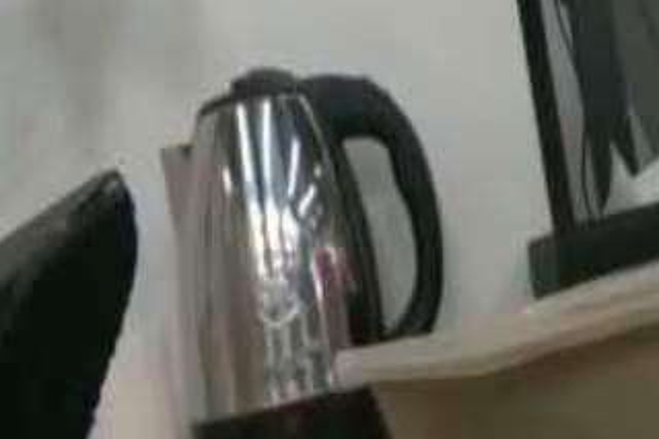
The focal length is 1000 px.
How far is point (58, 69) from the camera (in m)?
0.889
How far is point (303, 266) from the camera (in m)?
0.734
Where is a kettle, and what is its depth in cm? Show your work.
Pixel: (279, 268)
Edges: (182, 284), (441, 284)
Span in pixels = 441 - 182 = 259 px
Actual span: about 20.0 cm
Distance = focal length * actual span / span in pixels = 1000 * 20.0 / 259 = 77.2 cm
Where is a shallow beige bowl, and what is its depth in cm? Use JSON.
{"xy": [629, 433], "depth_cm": 26.9}
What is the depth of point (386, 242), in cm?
85.9
